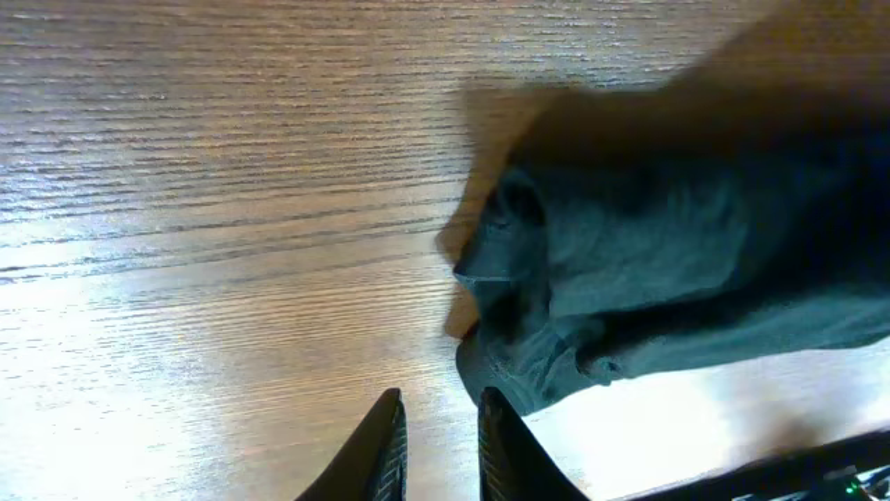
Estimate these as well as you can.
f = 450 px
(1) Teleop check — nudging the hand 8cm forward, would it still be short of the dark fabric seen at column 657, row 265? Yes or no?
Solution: no
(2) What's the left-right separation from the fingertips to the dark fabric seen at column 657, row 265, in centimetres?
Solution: right by 6.2cm
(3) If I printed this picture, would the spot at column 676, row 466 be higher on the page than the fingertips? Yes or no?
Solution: no
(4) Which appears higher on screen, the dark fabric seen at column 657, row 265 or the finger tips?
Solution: the dark fabric seen at column 657, row 265
